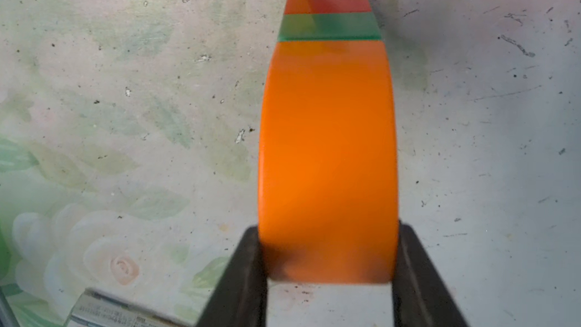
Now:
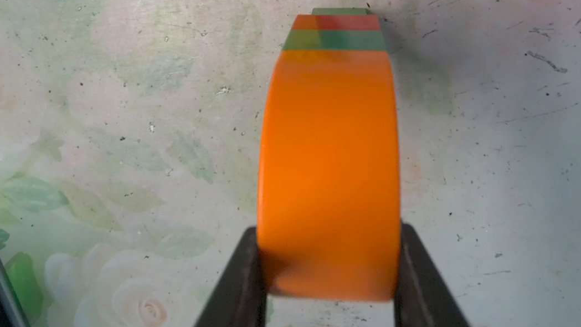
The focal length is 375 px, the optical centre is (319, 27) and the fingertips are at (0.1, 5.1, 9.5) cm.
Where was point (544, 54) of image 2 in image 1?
[516, 38]
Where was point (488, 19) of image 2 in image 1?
[467, 2]
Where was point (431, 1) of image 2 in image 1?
out of view
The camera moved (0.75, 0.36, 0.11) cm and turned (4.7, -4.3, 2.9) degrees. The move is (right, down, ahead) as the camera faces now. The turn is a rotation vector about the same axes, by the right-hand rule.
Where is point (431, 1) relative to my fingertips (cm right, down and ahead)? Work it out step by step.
Match in image 1: out of view, so can't triangulate
Depth: about 22.3 cm
Right of the camera: about 6.7 cm
Down from the camera: about -1.4 cm
Offset = (right, down, depth) - fingertips = (6.7, -1.4, 22.3) - (0.1, 5.1, 9.5) = (6.6, -6.5, 12.8) cm
Between the fingers? no
